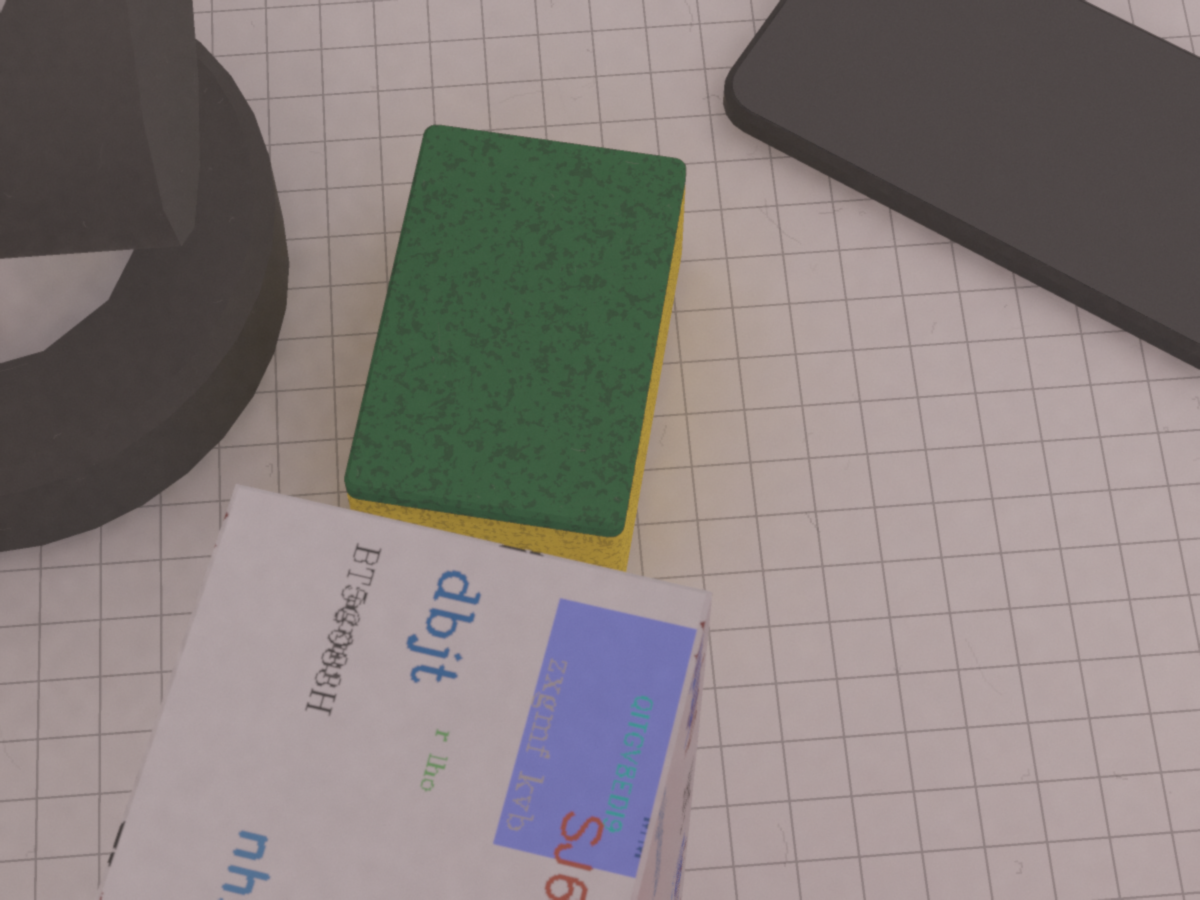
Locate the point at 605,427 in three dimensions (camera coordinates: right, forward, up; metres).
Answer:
(0.001, 0.515, 0.005)

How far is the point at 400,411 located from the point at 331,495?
42 millimetres

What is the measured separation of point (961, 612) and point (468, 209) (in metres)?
0.135

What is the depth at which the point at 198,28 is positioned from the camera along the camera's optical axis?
0.603 meters

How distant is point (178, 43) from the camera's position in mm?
491

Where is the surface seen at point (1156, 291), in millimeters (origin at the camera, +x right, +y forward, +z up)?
(123, 562, 35)

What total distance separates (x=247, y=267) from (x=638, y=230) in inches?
3.25

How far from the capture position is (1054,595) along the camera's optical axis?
0.540 metres

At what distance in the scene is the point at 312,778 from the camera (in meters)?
0.338

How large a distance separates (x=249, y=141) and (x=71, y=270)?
5.6 centimetres

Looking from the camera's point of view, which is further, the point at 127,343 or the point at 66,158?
the point at 127,343

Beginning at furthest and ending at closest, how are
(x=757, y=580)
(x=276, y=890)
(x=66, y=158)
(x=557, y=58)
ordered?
1. (x=557, y=58)
2. (x=757, y=580)
3. (x=66, y=158)
4. (x=276, y=890)

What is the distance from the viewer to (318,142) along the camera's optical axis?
1.932 feet

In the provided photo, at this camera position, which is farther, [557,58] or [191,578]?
[557,58]

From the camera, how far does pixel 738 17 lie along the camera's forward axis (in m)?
0.604

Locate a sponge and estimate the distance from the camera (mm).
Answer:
(522, 343), 523 mm

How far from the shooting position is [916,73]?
1.925ft

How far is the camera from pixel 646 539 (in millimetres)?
546
